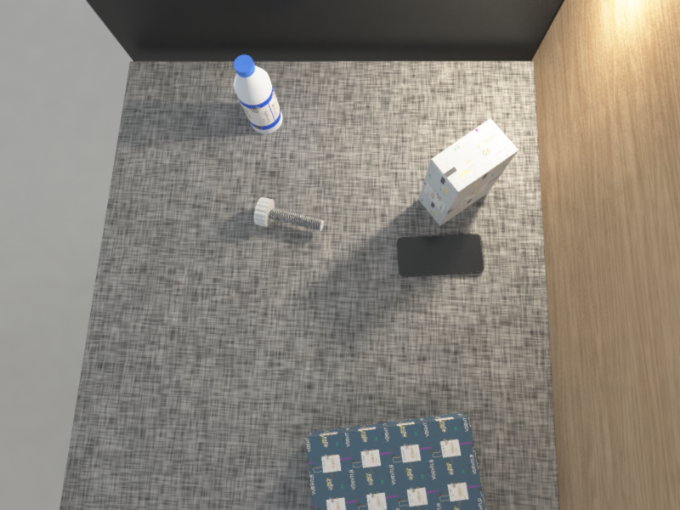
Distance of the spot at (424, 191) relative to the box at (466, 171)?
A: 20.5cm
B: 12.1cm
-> B
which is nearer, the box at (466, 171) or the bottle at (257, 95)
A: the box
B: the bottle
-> A
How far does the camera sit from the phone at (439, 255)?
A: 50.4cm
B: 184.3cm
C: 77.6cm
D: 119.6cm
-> C
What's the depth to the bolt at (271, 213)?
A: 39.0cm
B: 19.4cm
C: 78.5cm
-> C
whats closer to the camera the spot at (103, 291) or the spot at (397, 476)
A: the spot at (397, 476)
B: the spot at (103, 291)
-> A
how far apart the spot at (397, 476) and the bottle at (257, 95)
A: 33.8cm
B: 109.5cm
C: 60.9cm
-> C
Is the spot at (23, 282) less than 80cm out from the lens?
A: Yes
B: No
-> B
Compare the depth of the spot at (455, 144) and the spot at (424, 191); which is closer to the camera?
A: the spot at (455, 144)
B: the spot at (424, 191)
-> A
